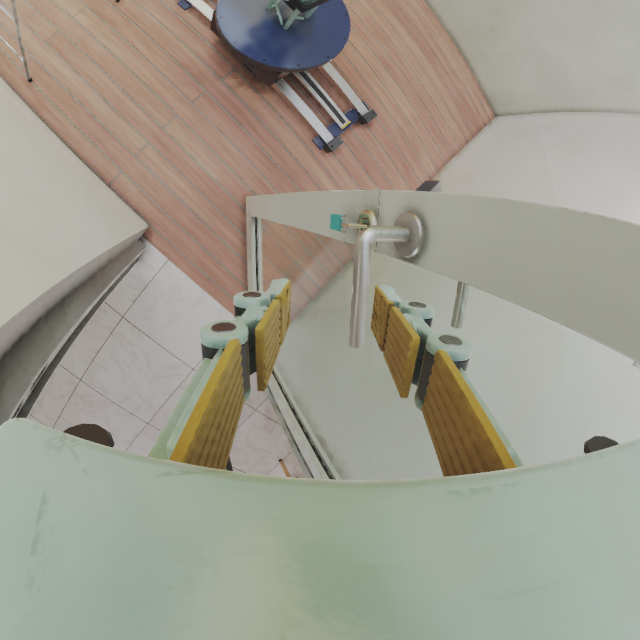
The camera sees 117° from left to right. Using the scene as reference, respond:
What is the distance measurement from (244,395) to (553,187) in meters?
1.249

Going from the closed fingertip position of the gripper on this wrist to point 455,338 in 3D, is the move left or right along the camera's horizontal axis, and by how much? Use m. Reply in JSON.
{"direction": "right", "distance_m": 0.051}

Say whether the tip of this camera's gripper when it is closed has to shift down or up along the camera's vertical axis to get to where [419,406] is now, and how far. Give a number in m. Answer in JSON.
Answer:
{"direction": "down", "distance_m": 0.042}

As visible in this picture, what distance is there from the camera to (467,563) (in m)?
0.020

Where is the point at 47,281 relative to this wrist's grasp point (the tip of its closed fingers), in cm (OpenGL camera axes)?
(-32.8, 4.2, -6.9)

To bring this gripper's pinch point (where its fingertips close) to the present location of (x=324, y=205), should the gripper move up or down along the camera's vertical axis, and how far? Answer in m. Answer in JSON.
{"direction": "up", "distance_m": 0.183}

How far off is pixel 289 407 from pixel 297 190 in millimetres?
865

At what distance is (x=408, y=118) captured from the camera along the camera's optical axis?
4.208ft

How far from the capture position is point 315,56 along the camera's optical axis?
0.815 meters

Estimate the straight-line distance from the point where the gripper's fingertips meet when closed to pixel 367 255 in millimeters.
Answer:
108

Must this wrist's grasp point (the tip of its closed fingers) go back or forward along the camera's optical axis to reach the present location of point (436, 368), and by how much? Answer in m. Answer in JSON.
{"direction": "back", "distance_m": 0.080}

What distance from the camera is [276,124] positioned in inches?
43.08

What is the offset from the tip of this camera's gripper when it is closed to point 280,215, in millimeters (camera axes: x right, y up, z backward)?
(-104, 251, -529)

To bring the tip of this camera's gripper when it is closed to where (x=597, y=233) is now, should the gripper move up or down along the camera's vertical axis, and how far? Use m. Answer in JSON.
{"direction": "up", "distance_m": 0.048}

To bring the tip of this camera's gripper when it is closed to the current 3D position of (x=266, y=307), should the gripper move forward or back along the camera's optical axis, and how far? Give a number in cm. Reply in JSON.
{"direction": "back", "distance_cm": 4.2}

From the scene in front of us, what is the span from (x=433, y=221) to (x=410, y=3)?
1.809 metres

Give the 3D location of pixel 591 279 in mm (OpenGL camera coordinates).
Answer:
(164, 24, -138)

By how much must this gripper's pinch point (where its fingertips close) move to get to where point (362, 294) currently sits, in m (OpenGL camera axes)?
(0.032, 0.022, -0.097)

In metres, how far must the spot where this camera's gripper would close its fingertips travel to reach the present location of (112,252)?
0.662

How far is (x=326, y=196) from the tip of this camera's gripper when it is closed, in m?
0.337
